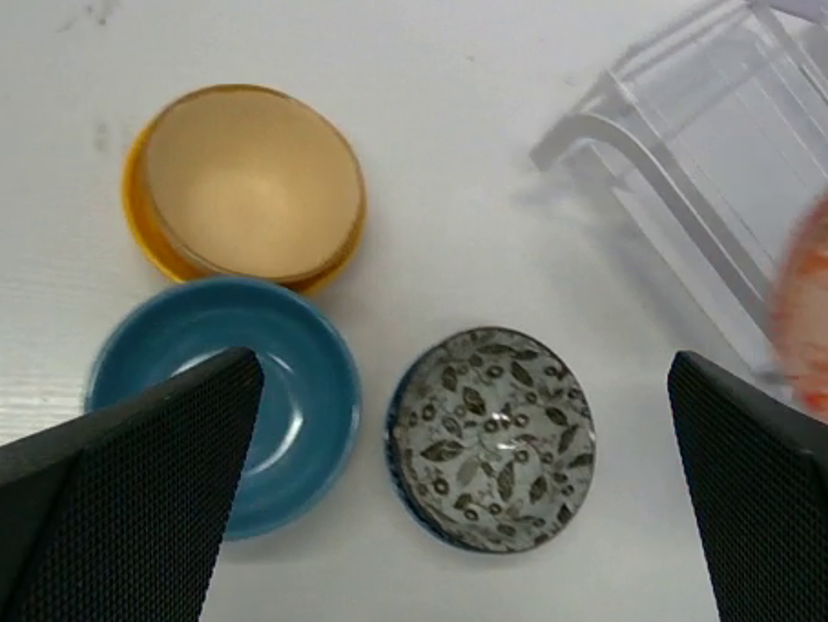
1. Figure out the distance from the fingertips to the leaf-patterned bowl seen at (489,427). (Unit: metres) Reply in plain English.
Around 0.281 m to the leaf-patterned bowl seen at (489,427).
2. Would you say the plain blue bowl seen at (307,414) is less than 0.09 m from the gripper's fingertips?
No
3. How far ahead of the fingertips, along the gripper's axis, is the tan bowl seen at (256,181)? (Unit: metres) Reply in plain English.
0.224 m or so.
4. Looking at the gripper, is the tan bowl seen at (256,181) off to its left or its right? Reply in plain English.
From what I can see, left.
